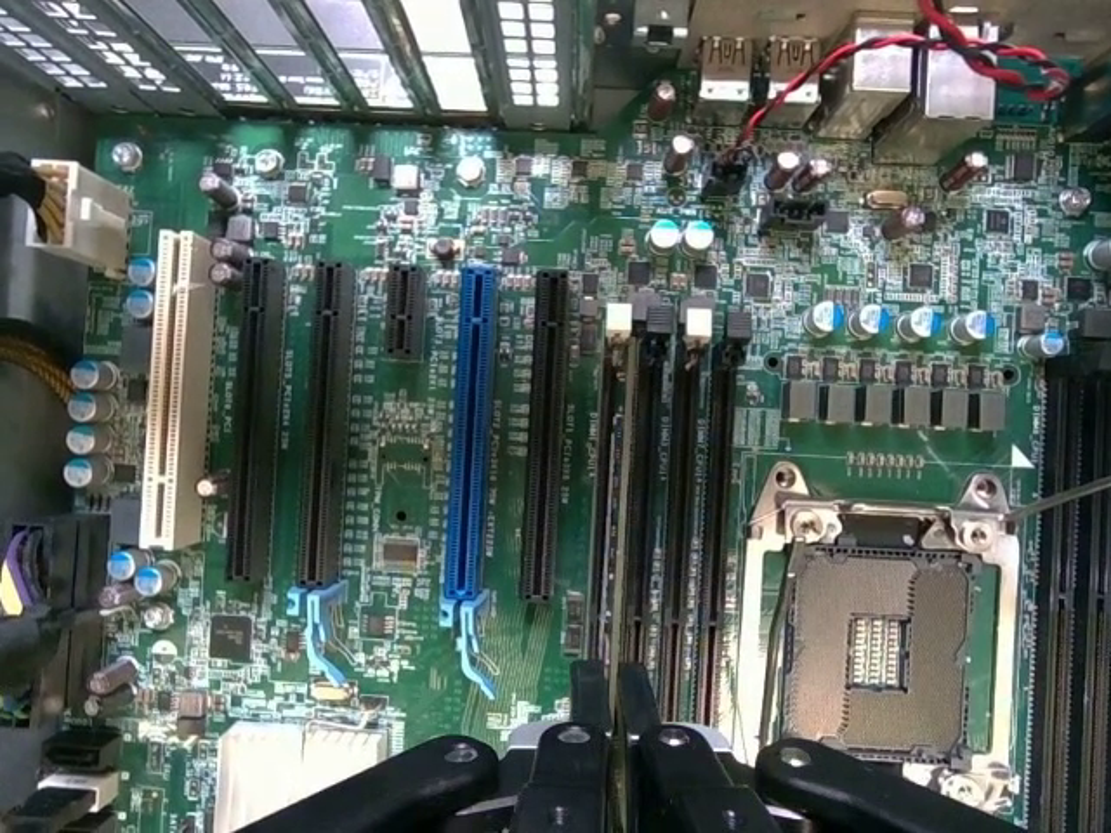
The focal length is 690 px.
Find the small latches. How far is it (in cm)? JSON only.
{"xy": [620, 321], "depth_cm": 17.6}
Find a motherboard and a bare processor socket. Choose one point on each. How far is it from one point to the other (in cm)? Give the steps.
Motherboard: pixel (401, 504), depth ≈ 19.6 cm
Bare processor socket: pixel (877, 653), depth ≈ 19.0 cm
Offset across the image ≈ 14.1 cm
Depth offset = 19.6 - 19.0 = 0.6 cm
Total distance = sqrt(offset across the image^2 + depth offset^2) = sqrt(14.1^2 + 0.6^2) = 14.1 cm
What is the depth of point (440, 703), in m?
0.194
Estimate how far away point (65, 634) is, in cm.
18.0
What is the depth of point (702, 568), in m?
0.191
